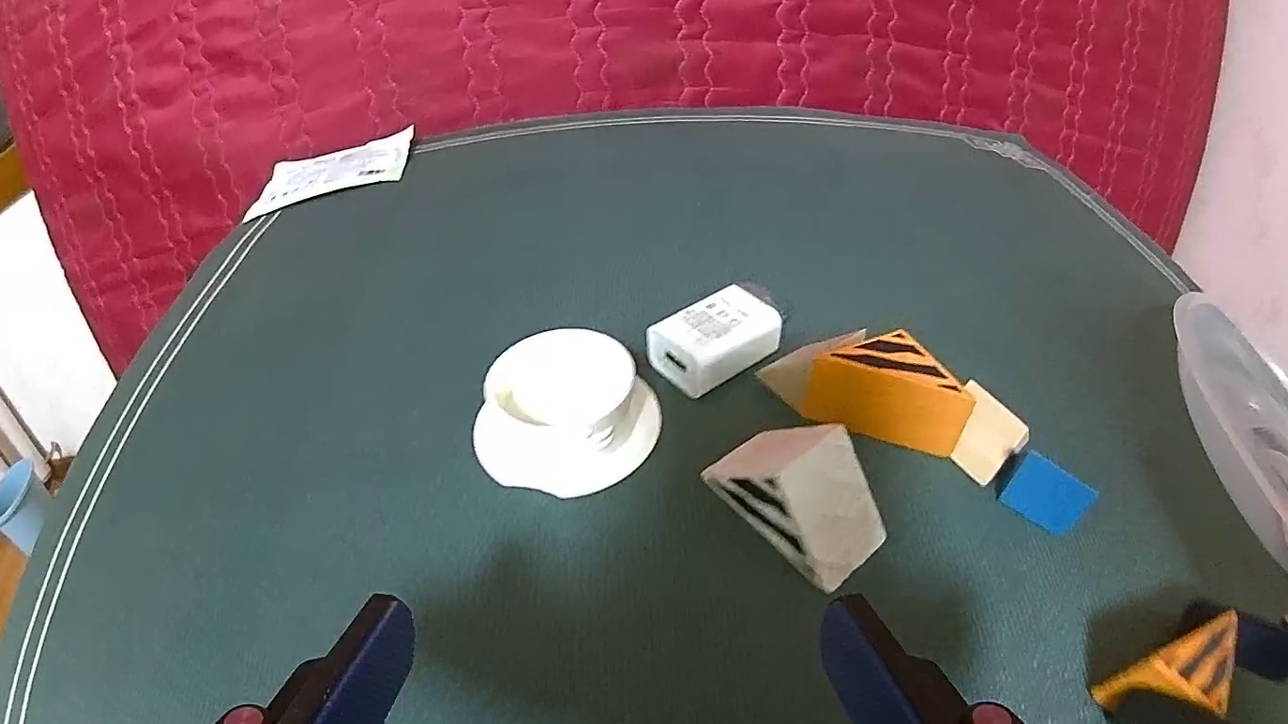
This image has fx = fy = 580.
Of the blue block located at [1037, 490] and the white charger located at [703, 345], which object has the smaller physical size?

blue block

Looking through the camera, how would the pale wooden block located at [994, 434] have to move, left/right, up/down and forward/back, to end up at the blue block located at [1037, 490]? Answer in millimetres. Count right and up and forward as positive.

6, -19, -18

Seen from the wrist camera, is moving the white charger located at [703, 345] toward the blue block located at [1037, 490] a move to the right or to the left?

right

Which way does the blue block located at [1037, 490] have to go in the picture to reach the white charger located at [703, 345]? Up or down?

up

